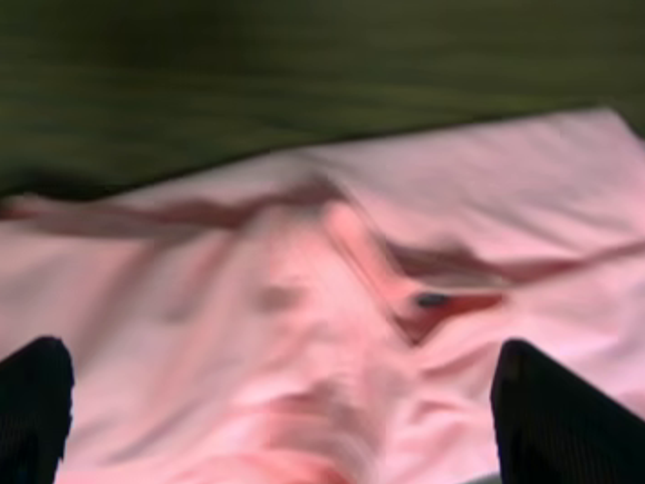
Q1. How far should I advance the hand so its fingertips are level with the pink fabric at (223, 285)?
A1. 14.1 centimetres.

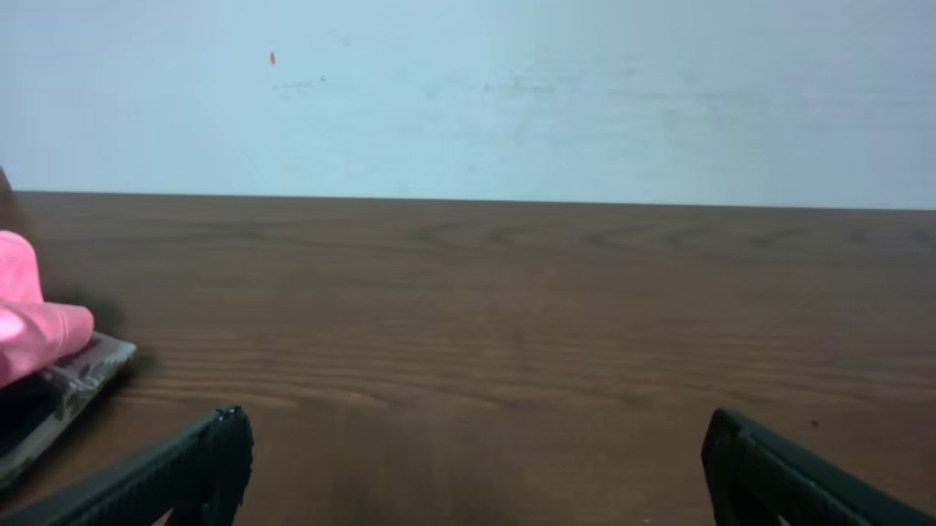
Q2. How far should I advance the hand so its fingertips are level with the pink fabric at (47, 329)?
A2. 13.2 centimetres.

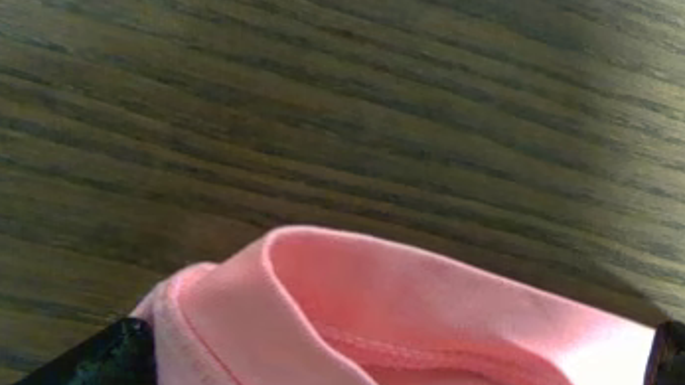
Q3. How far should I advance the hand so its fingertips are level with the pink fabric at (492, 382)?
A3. 1.5 centimetres.

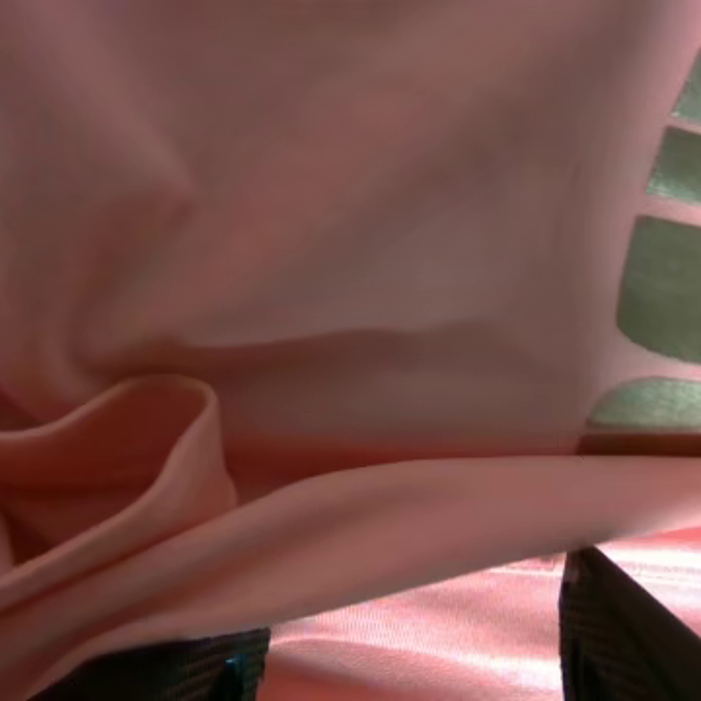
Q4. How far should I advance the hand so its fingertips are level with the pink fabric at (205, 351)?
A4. 0.9 centimetres.

